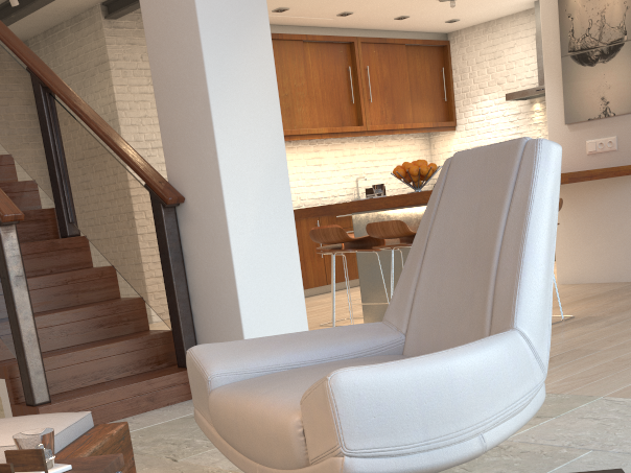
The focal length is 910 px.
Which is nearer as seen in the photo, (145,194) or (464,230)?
(464,230)

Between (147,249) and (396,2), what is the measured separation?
18.7 feet

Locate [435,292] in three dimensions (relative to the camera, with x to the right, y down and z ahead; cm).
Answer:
(36, 17, 276)

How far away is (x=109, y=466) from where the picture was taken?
197 centimetres

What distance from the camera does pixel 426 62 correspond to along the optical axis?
11.9 m

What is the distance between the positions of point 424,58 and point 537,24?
1.52 m

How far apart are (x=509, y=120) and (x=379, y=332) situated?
9.10m

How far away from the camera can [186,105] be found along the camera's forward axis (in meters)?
4.72

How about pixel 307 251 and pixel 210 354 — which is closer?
pixel 210 354

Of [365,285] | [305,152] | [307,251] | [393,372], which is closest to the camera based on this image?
[393,372]

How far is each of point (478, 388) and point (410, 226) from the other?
14.4ft

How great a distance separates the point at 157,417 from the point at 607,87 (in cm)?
489

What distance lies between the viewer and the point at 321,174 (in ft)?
36.3

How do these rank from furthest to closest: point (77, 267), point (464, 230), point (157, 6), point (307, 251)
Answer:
point (307, 251), point (77, 267), point (157, 6), point (464, 230)

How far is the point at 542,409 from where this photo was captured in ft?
11.7

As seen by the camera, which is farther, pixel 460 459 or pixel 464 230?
pixel 464 230

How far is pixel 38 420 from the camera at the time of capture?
2.45 meters

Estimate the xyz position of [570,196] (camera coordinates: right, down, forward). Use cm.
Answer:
(214, -31, 794)

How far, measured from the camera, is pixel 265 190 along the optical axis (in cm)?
478

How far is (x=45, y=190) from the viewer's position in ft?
18.8

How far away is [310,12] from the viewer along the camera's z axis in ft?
32.1

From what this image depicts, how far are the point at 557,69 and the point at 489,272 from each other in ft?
19.0

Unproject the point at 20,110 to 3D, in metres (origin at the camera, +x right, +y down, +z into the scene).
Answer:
(-1.80, -0.75, 5.82)
